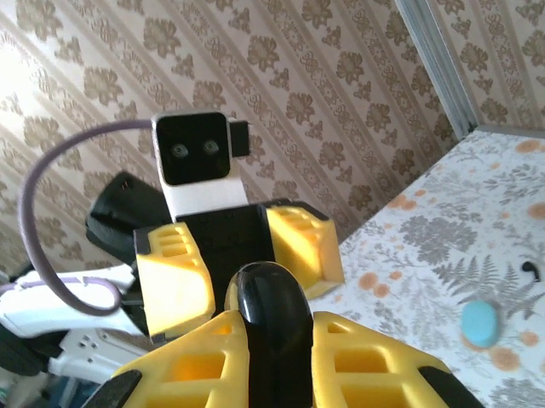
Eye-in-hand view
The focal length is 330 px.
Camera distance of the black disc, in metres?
0.082 metres.
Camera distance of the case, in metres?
0.428 metres.
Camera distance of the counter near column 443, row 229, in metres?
0.616 metres.
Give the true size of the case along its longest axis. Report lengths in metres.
0.061 metres.
